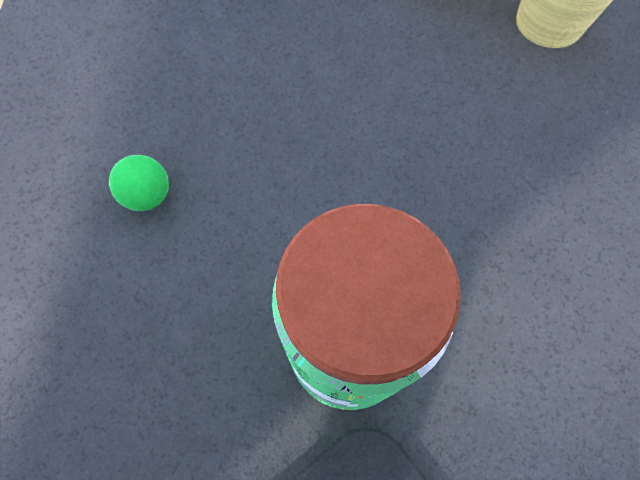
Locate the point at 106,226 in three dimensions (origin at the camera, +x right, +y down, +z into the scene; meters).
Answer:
(-0.156, -0.010, 0.343)

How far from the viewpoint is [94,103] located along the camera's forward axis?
386 millimetres

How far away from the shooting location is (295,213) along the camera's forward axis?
1.139 ft

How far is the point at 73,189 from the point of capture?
1.166ft

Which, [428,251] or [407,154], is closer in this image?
[428,251]

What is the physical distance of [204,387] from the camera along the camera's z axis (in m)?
0.300

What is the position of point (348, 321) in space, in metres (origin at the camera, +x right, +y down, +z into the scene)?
(0.011, 0.030, 0.174)

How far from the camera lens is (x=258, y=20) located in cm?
42.1

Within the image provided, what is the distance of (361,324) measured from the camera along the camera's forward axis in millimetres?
173

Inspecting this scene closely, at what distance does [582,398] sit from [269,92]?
319 mm

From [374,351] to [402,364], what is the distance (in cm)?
1.1

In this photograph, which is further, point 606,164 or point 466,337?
point 606,164

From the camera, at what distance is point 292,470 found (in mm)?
281

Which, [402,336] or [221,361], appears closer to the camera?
[402,336]

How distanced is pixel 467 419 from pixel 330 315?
0.554ft

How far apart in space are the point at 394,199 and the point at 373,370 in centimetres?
20.3

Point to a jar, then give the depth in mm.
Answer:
(364,304), 176 mm

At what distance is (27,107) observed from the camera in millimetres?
385
